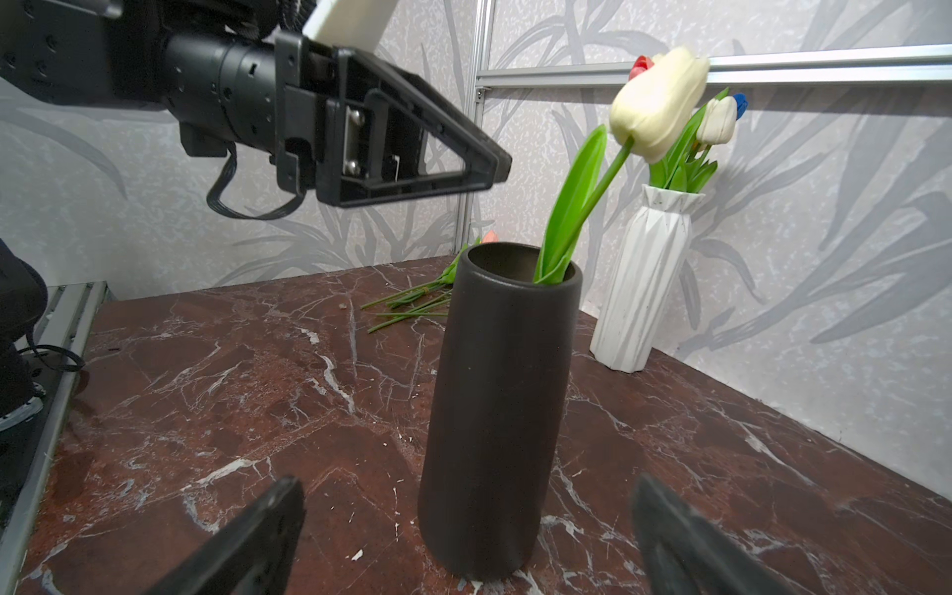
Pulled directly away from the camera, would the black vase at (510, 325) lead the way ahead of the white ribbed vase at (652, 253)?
no

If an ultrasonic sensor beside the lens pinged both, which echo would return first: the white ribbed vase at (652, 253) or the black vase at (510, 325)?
the black vase

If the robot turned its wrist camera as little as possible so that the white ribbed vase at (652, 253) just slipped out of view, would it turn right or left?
left

